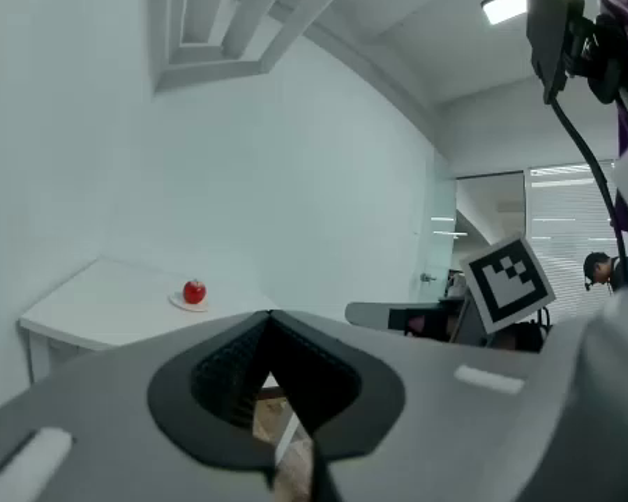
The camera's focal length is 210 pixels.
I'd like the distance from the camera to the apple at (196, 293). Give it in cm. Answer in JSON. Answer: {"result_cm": 65.7}
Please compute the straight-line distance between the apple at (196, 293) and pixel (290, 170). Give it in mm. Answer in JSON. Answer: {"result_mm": 821}
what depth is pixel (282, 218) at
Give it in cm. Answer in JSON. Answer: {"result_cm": 113.9}
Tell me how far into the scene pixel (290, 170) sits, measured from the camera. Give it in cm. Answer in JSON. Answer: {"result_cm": 112.9}
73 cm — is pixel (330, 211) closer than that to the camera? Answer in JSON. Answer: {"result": false}
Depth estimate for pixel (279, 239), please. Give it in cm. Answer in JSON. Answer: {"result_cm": 114.6}
